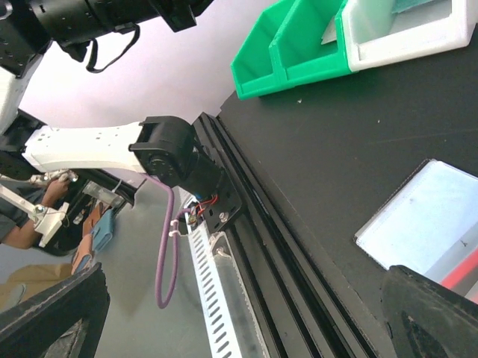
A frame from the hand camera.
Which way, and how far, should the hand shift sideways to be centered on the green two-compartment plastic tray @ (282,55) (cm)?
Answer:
6.0 centimetres right
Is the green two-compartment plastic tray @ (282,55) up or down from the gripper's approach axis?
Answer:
up
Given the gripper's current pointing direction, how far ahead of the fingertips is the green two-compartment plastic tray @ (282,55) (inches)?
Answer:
16.0 inches
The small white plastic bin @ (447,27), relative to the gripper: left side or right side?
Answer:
right
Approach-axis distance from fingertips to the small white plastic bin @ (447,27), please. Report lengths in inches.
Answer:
9.3 inches
